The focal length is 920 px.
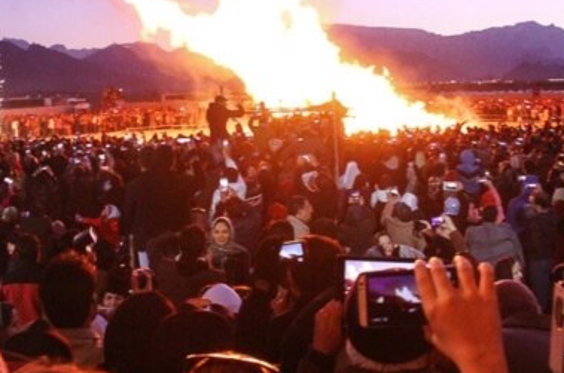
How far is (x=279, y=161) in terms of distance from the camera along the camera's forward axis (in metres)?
16.4

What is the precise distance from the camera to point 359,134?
20.5 metres

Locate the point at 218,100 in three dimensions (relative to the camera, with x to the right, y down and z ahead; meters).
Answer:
(-1.15, -1.55, 16.39)

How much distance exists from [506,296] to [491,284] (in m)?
2.85

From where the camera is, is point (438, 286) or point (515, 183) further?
point (515, 183)

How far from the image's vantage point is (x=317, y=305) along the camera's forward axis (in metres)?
4.47

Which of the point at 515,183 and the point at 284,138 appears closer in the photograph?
the point at 515,183

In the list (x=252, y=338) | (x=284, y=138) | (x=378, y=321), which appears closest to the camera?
(x=378, y=321)

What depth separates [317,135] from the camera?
58.8ft

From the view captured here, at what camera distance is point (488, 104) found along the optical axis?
5518 centimetres

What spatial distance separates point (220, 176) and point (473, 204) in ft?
13.9

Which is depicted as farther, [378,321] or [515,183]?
[515,183]

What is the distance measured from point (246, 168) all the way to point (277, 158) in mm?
630

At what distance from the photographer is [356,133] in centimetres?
2174

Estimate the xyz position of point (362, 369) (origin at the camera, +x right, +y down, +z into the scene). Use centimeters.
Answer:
(23, 54, 270)

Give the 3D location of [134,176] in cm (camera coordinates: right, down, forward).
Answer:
(-264, -19, 1629)

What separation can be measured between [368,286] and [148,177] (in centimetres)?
768

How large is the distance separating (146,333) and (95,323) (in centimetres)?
164

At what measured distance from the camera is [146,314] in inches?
154

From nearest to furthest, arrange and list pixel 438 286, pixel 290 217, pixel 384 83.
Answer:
pixel 438 286 < pixel 290 217 < pixel 384 83

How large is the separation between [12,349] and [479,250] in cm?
519

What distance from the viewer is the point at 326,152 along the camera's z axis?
54.6ft

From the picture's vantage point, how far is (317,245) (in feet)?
16.5
